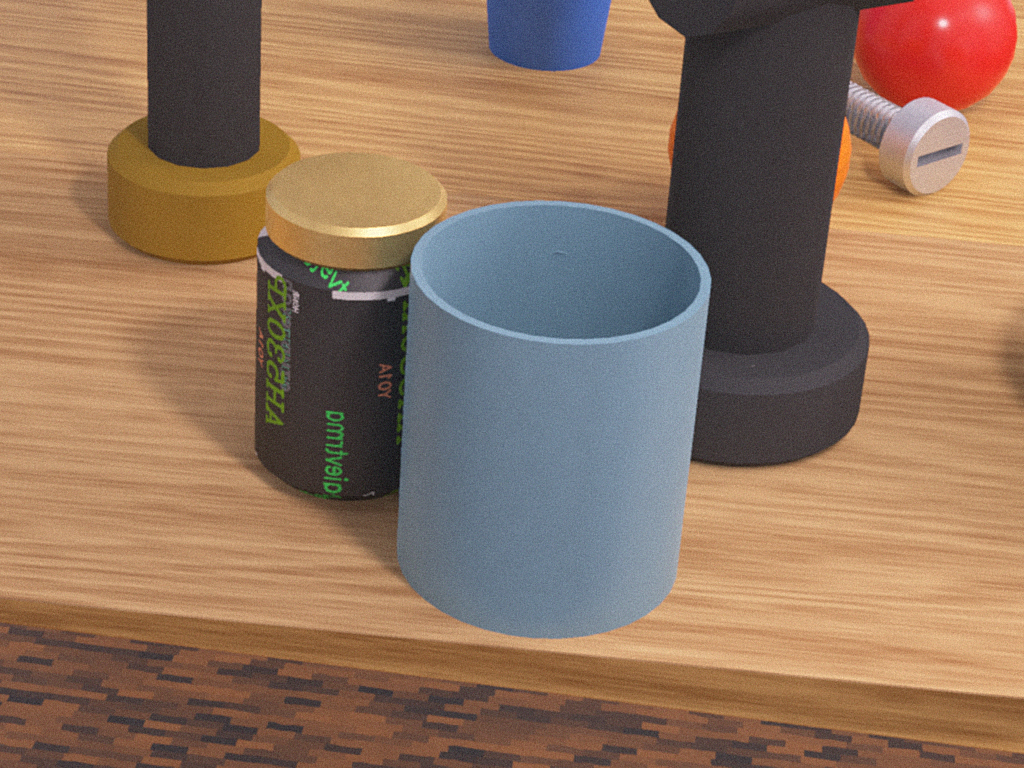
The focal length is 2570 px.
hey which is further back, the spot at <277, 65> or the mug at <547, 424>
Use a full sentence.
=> Of the spot at <277, 65> and the mug at <547, 424>, the camera is farther from the spot at <277, 65>.
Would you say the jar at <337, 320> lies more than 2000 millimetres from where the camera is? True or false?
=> false
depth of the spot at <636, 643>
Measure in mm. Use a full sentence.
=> Looking through the camera, the spot at <636, 643> is about 781 millimetres away.
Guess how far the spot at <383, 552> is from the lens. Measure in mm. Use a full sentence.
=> The spot at <383, 552> is at a depth of 814 millimetres.
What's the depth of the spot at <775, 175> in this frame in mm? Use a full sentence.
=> Along the camera's viewing axis, the spot at <775, 175> is 832 millimetres out.
